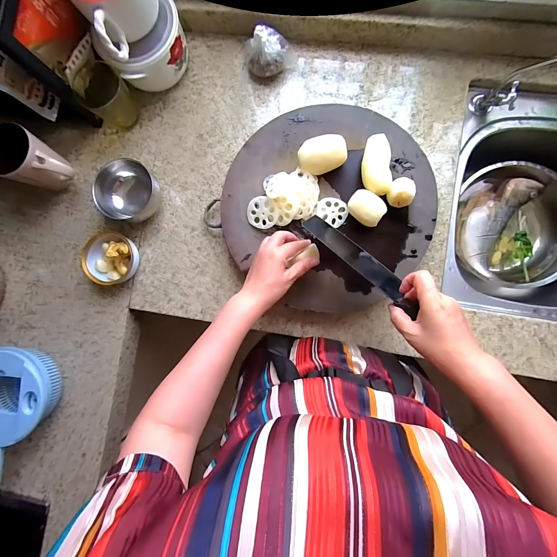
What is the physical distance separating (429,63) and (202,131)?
45.1 centimetres

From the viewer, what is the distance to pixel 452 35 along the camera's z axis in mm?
499

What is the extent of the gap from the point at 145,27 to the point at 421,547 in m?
0.729

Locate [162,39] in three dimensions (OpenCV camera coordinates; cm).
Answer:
(-20.2, -41.6, 48.9)

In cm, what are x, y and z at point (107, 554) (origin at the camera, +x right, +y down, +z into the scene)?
(-10.3, 16.6, 16.9)

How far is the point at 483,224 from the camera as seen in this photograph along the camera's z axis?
62.4cm

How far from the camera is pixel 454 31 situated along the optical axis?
0.494m

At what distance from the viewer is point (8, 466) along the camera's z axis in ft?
1.822

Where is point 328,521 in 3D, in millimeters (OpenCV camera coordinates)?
(29, 143, 165)

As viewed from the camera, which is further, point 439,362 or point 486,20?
point 486,20

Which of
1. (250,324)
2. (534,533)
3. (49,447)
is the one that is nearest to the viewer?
(534,533)

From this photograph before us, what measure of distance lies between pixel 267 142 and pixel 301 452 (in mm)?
483

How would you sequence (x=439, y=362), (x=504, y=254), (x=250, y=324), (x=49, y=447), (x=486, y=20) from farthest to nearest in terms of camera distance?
(x=504, y=254), (x=49, y=447), (x=486, y=20), (x=250, y=324), (x=439, y=362)

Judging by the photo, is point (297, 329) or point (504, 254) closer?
point (297, 329)

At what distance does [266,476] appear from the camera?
0.598ft

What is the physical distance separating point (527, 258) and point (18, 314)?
43.18 inches

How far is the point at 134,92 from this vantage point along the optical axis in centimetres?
55.2

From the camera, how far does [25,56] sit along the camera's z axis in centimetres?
42.9

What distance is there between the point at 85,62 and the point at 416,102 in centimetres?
60.3

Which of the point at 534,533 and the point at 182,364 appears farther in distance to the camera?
the point at 182,364

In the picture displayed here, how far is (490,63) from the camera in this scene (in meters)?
0.516

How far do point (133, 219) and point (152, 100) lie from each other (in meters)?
0.257

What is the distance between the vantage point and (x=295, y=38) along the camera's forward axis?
54.7cm
